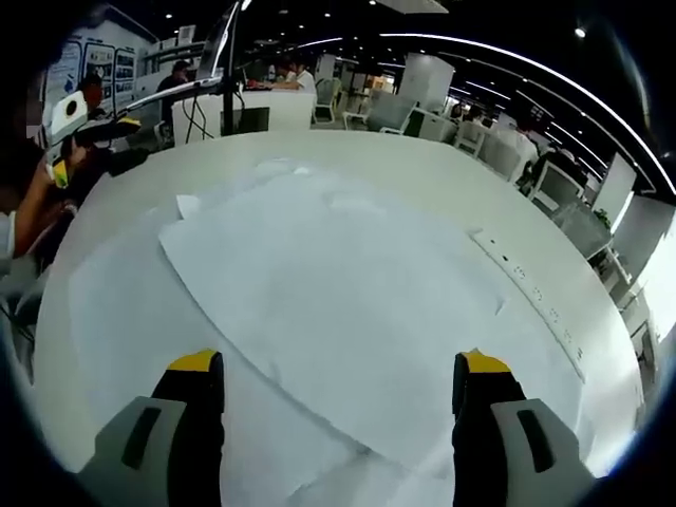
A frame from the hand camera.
The papers at (338, 285) closer than 230 mm to the lens? (yes/no)
yes

Estimate, in the real 3D scene, the distance from the spot at (449, 298) to the papers at (338, 285). (in millimetres)
103

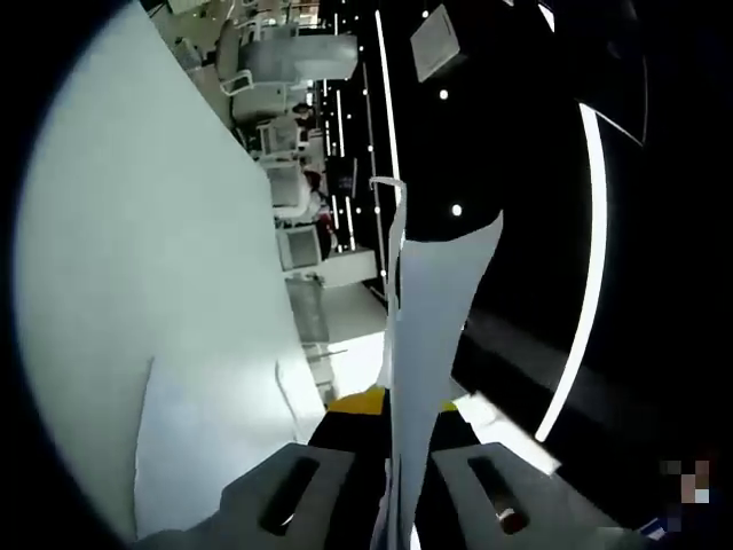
The spot at (274, 245) closer than 1000 mm to the lens? (yes/no)
yes

Estimate, in the real 3D scene, the distance from the spot at (211, 402) to the spot at (250, 112). (in millimetres)
3476

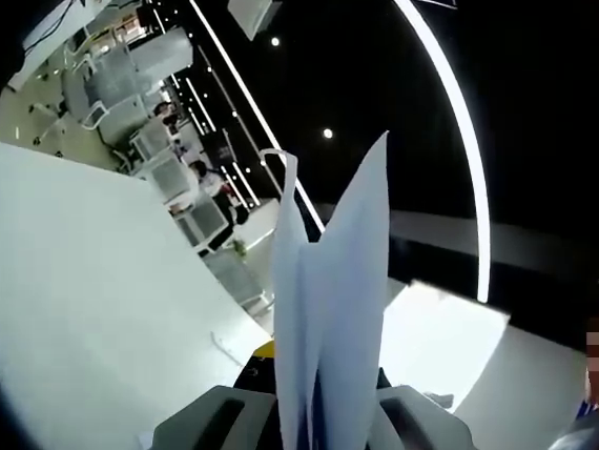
The spot at (166, 133) closer than 6000 mm to the lens? (yes/no)
yes

Estimate, in the real 3D scene, the distance from the spot at (257, 200) to the spot at (166, 133). (in millimetres)
3957

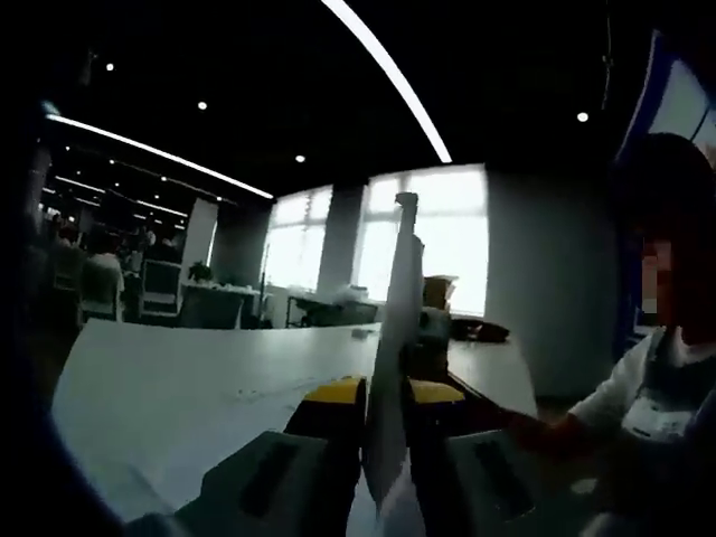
The spot at (283, 238) closer than 2000 mm to the lens? (yes/no)
no

Estimate, in the real 3D scene, the distance from the spot at (470, 347) to the spot at (347, 225). (in millimetres)
2542

